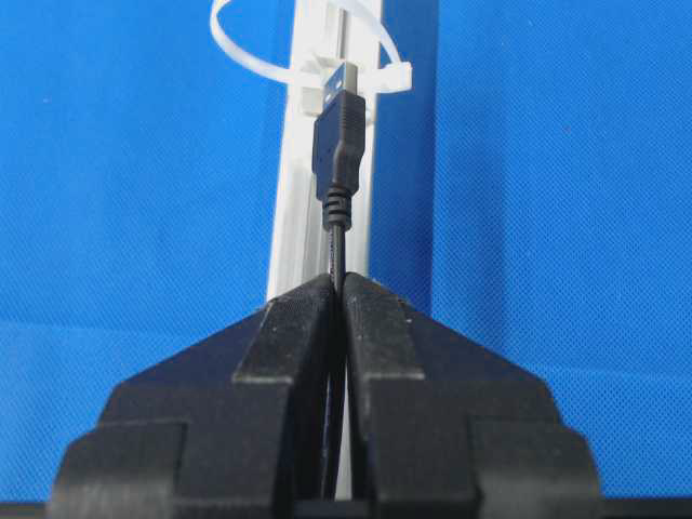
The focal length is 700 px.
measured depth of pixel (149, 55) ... 10.3 inches.
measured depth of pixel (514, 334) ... 9.1 inches.
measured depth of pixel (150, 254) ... 9.3 inches.
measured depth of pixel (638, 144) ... 10.0 inches.
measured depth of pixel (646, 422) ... 8.7 inches.
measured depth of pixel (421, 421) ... 2.9 inches.
